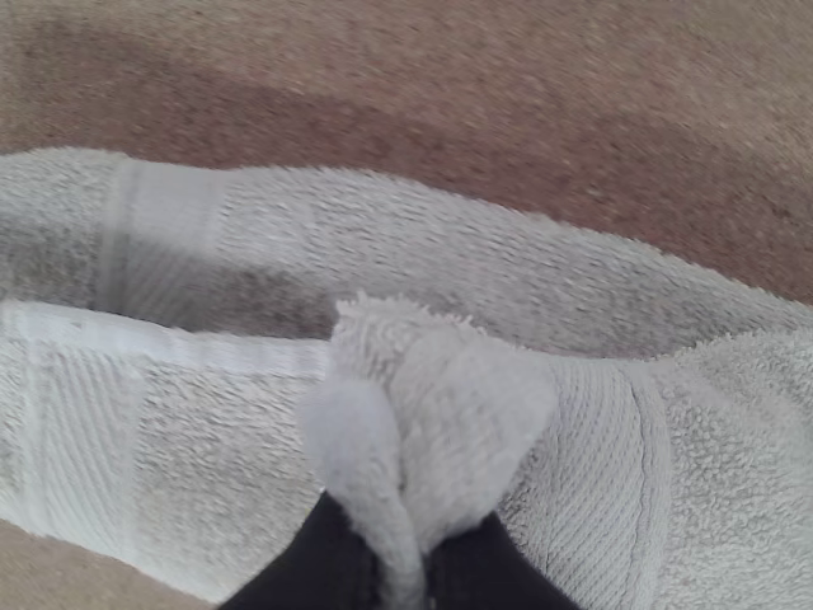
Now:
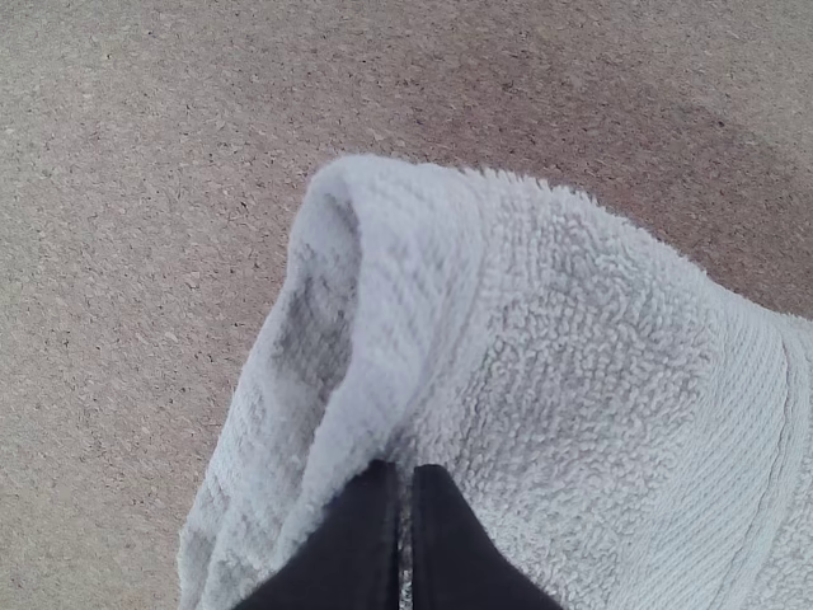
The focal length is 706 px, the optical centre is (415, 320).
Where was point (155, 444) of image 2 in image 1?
out of view
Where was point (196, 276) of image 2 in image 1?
out of view
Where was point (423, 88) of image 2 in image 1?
out of view
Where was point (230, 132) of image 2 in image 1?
out of view
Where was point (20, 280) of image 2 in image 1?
out of view
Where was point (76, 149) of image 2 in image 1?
out of view
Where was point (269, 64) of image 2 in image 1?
out of view
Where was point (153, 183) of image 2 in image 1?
out of view
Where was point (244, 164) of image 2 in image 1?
out of view
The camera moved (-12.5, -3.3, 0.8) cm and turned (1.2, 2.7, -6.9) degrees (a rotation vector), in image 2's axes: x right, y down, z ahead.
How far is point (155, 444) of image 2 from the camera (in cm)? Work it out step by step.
Match in image 1: out of view, so can't triangulate
Estimated depth ≈ 14.2 cm
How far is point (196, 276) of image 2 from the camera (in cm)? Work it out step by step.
Match in image 1: out of view, so can't triangulate
Estimated depth ≈ 14.1 cm
